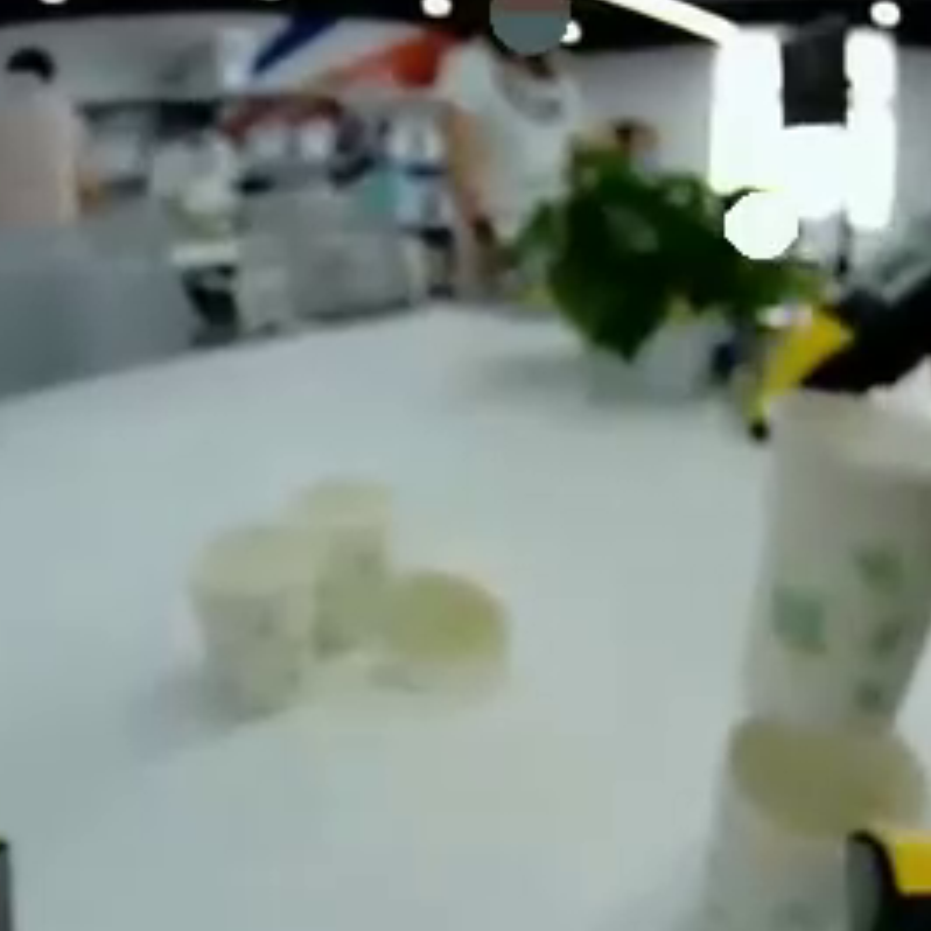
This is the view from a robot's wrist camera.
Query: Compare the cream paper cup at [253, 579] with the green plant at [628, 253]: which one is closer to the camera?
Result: The cream paper cup.
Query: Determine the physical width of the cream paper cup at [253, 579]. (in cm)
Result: I'd estimate 5.8 centimeters.
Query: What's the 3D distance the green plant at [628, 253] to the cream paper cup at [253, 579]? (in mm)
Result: It comes to 609 millimeters.
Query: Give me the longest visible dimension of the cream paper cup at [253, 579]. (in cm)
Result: That's around 10.1 centimeters.
